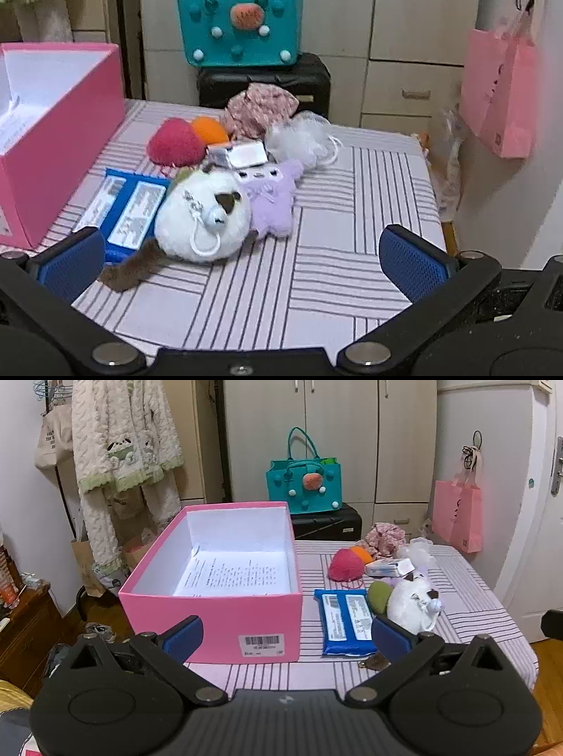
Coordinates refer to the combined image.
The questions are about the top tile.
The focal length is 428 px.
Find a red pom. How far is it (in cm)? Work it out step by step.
Location: (175, 144)
Opposite edges: (146, 143), (205, 143)
Apparent span = 205 - 146 = 59 px
Actual span ≈ 6.5 cm
Depth = focal length * actual span / apparent span = 428 * 6.5 / 59 = 47.2 cm
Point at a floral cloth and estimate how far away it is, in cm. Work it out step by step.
Location: (262, 106)
Opposite edges: (226, 131), (286, 90)
Apparent span = sqrt((286 - 226)^2 + (131 - 90)^2) = 73 px
Actual span ≈ 8.7 cm
Depth = focal length * actual span / apparent span = 428 * 8.7 / 73 = 51.0 cm
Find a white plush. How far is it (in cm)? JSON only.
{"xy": [205, 215], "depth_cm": 33.2}
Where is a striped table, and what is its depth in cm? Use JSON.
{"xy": [333, 288], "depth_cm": 33.2}
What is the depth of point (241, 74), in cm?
106.4
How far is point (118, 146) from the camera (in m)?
0.523
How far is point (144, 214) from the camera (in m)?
0.391
